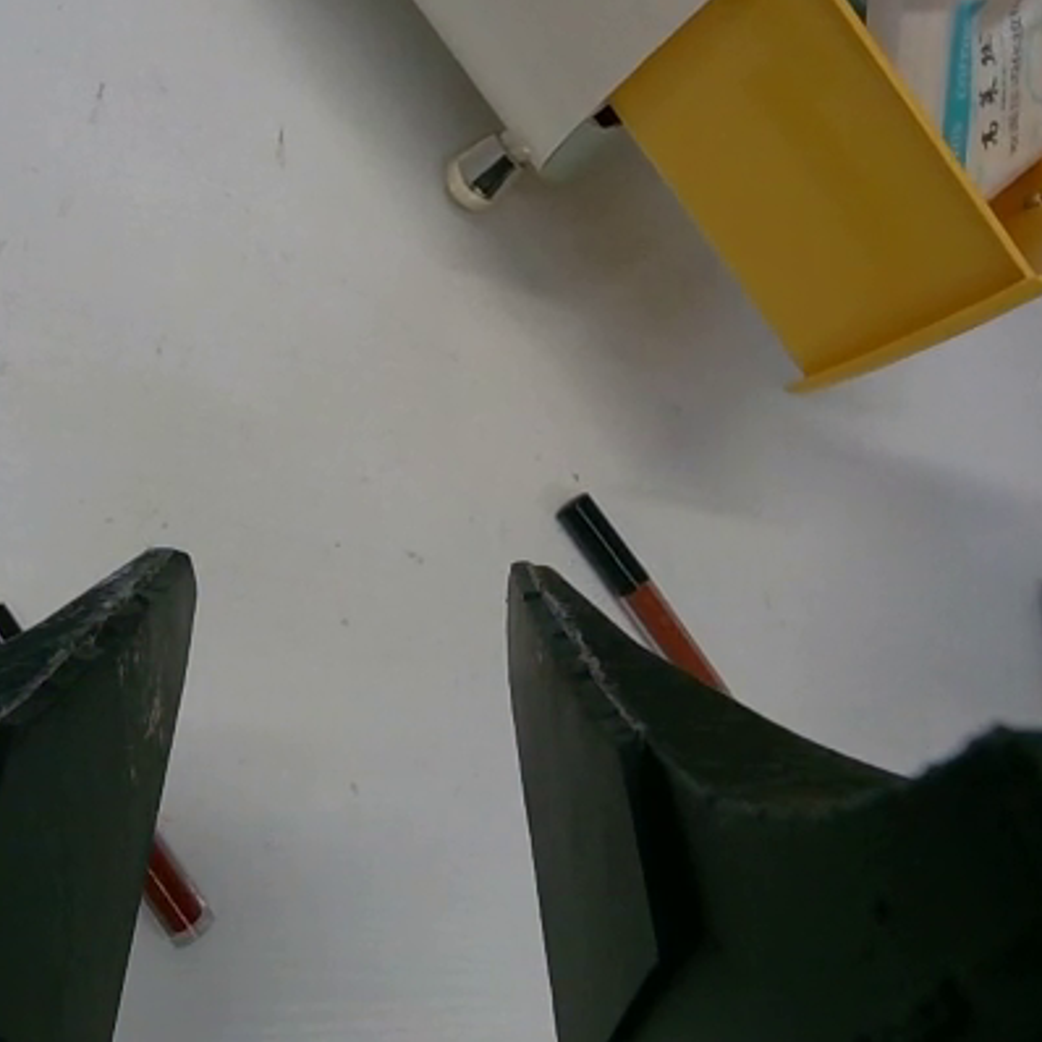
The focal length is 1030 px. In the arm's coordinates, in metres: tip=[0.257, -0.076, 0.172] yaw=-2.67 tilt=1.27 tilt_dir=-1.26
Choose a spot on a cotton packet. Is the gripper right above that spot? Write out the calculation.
Cotton packet: at (993, 22)
Where the gripper would land: (97, 698)
Offset right in the image ~ 0.206 m
Offset up in the image ~ 0.190 m
Image right, in the arm's axes = (cos(yaw), sin(yaw)) = (cos(-2.67), sin(-2.67)) = (-0.891, -0.454)
Image up, in the arm's axes = (-sin(yaw), cos(yaw)) = (0.454, -0.891)
Move = offset right * image right + offset up * image up = 0.206 * (-0.891, -0.454) + 0.190 * (0.454, -0.891) = (-0.097, -0.263) m
New position = tip + move = (0.257, -0.076) + (-0.097, -0.263) = (0.160, -0.339) m
Length of the move = sqrt((-0.097)**2 + (-0.263)**2) = 0.280 m
Lined up (within 0.02 m)? 0.280 >= 0.02, so no
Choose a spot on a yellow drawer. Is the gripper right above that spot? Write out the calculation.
Yellow drawer: at (771, 113)
Where the gripper would land: (97, 698)
Offset right in the image ~ 0.127 m
Offset up in the image ~ 0.141 m
Image right, in the arm's axes = (cos(yaw), sin(yaw)) = (cos(-2.67), sin(-2.67)) = (-0.891, -0.454)
Image up, in the arm's axes = (-sin(yaw), cos(yaw)) = (0.454, -0.891)
Move = offset right * image right + offset up * image up = 0.127 * (-0.891, -0.454) + 0.141 * (0.454, -0.891) = (-0.049, -0.183) m
New position = tip + move = (0.257, -0.076) + (-0.049, -0.183) = (0.208, -0.259) m
Length of the move = sqrt((-0.049)**2 + (-0.183)**2) = 0.189 m
Lined up (within 0.02 m)? 0.189 >= 0.02, so no
